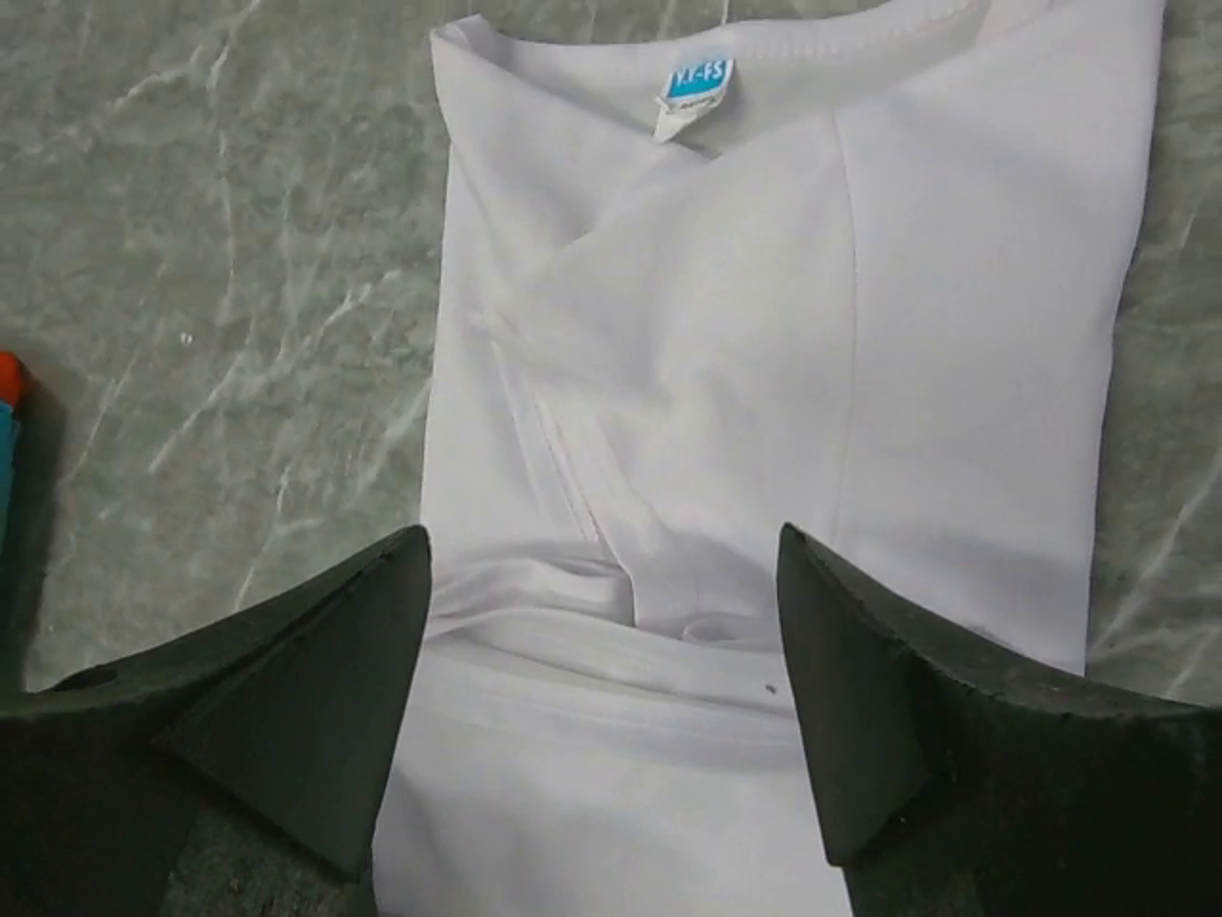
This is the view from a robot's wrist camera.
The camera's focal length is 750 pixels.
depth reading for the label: 245 mm.
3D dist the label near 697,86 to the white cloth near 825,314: 87 mm.
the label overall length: 28 mm.
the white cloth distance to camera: 232 mm.
